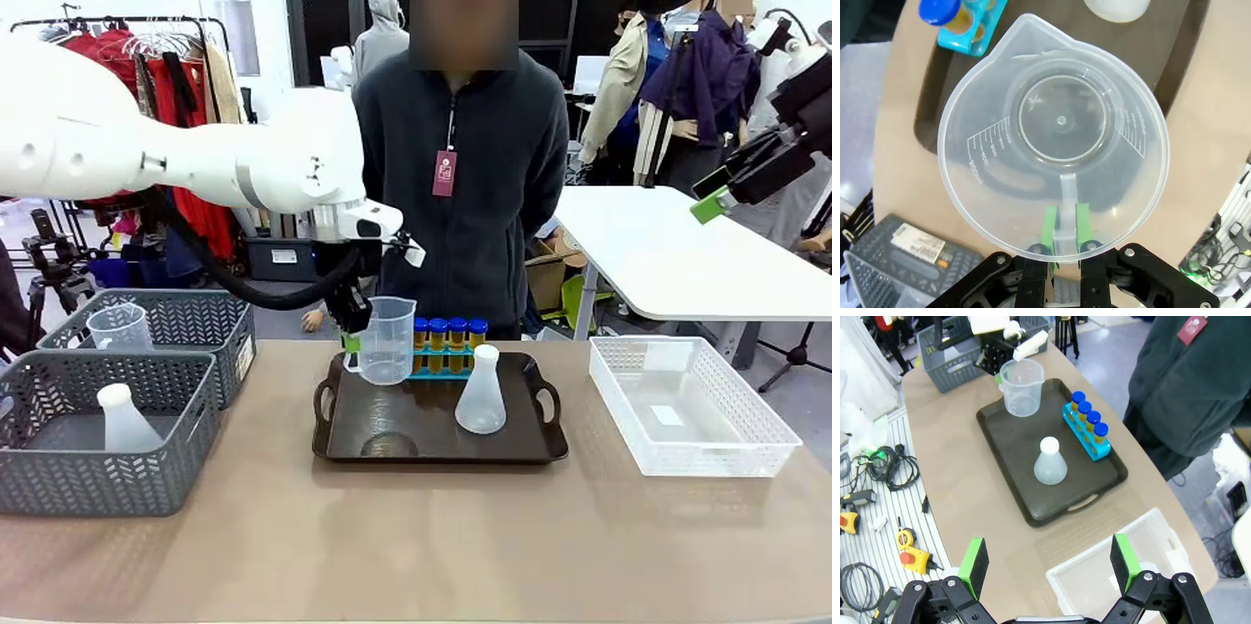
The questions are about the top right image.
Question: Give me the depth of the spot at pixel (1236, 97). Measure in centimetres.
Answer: 27.0 centimetres

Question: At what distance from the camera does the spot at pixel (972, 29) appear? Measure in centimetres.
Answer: 19.6 centimetres

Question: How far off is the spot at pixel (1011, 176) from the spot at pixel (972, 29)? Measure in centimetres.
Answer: 15.4 centimetres

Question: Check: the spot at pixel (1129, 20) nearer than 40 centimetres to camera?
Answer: yes

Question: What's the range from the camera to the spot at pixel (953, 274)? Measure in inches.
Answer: 11.8 inches

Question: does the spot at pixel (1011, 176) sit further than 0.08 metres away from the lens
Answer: yes

